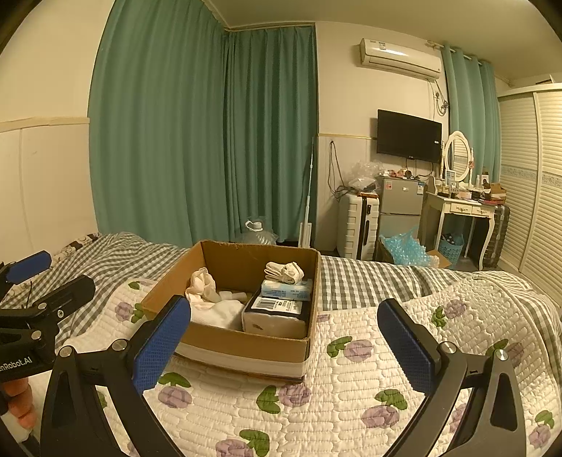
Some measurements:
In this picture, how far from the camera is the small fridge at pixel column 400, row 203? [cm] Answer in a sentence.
The depth of the small fridge at pixel column 400, row 203 is 161.2 cm.

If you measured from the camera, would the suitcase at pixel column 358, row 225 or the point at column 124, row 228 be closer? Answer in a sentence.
The suitcase at pixel column 358, row 225 and the point at column 124, row 228 differ in depth, and the closer of them is the point at column 124, row 228.

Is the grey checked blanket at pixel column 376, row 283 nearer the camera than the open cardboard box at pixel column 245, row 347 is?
no

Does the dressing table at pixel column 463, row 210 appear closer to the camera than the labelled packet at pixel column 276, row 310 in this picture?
no

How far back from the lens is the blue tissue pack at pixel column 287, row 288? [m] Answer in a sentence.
Seen from the camera, the blue tissue pack at pixel column 287, row 288 lies at a depth of 0.307 m.

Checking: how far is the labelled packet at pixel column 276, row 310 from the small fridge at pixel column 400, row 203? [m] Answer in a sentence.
The distance of the labelled packet at pixel column 276, row 310 from the small fridge at pixel column 400, row 203 is about 1.676 m.

